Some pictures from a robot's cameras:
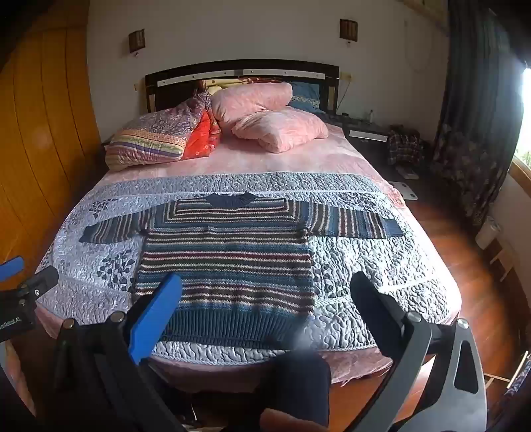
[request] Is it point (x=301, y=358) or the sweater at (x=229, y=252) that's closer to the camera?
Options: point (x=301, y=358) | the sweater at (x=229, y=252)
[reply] point (x=301, y=358)
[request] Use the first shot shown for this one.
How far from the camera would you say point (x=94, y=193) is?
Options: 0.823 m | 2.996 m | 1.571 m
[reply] 0.823 m
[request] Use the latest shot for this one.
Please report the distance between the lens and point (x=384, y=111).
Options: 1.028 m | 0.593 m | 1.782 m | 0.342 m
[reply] 1.782 m
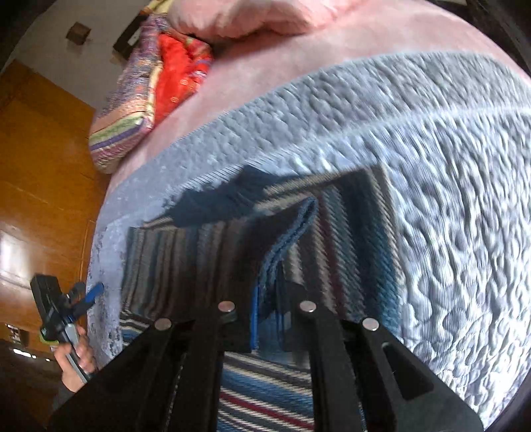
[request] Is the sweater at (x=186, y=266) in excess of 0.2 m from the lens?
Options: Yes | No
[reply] Yes
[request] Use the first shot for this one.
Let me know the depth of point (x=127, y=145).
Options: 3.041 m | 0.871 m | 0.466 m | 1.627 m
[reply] 0.871 m
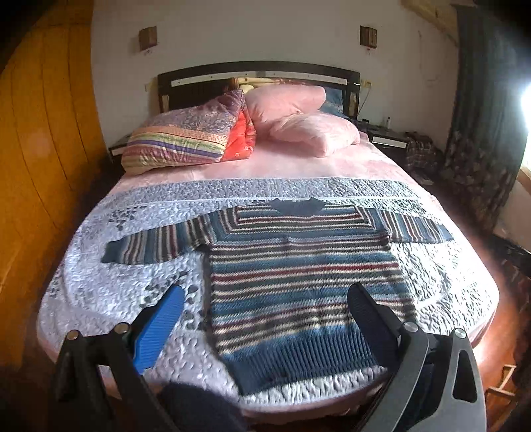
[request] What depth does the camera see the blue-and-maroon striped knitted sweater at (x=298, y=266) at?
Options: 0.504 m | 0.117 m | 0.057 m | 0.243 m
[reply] 0.504 m
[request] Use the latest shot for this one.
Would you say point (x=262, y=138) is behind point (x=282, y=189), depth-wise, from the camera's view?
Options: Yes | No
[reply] Yes
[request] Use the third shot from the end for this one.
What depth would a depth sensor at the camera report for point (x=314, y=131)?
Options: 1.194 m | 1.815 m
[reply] 1.194 m
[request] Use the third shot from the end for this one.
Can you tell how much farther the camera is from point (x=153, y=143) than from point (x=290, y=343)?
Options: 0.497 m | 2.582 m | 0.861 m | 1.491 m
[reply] 0.497 m
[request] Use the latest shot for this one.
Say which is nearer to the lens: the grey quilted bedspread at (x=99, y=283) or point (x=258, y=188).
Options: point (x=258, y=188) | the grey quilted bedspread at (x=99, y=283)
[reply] the grey quilted bedspread at (x=99, y=283)
